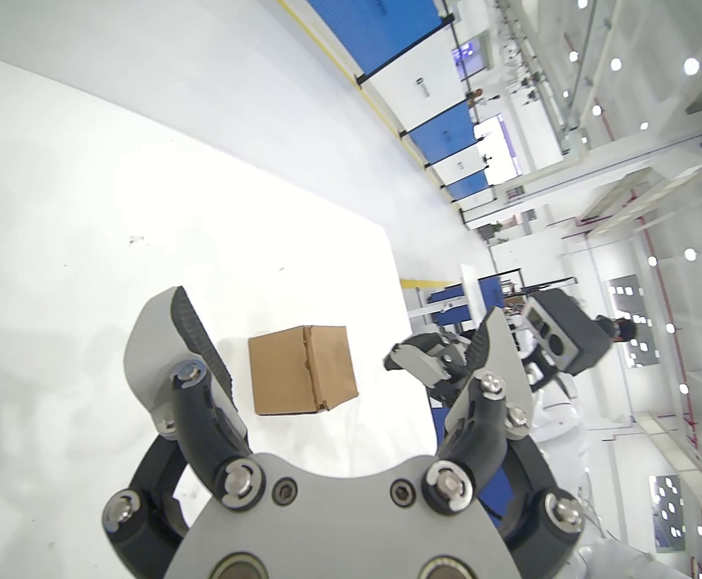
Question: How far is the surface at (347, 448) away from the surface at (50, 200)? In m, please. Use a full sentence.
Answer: The direct distance between the surface at (347, 448) and the surface at (50, 200) works out to 0.424 m.

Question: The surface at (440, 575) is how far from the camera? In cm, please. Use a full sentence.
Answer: From the viewpoint of this photo, the surface at (440, 575) is 4.5 cm away.

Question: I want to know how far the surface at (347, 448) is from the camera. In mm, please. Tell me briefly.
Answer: The surface at (347, 448) sits 395 mm from the camera.

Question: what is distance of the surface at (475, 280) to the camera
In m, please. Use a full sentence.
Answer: The z-distance from the camera to the surface at (475, 280) is 2.587 m.

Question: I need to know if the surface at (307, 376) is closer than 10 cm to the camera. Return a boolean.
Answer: false

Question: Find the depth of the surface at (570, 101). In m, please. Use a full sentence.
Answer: Along the camera's viewing axis, the surface at (570, 101) is 4.908 m out.

